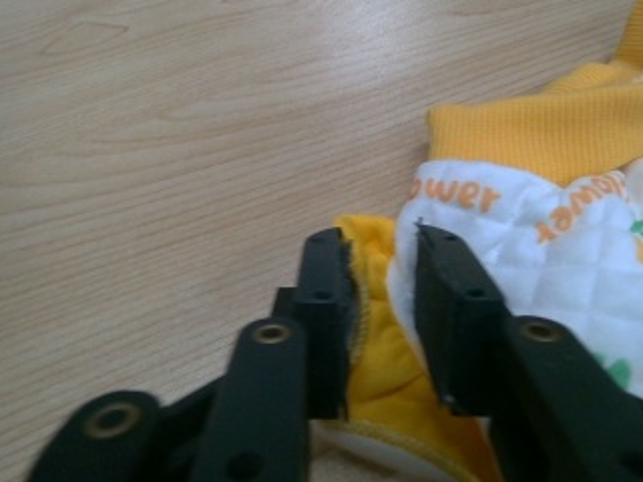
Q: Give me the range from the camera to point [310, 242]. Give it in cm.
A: Point [310, 242] sits about 9.5 cm away.
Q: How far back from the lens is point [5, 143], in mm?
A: It's about 141 mm away.
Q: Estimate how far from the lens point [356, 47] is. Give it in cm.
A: The camera is 16.0 cm from point [356, 47].
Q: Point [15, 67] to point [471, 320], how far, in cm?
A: approx 17.7 cm
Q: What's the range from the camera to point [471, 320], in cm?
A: 7.0 cm or so.
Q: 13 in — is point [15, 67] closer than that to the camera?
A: Yes.
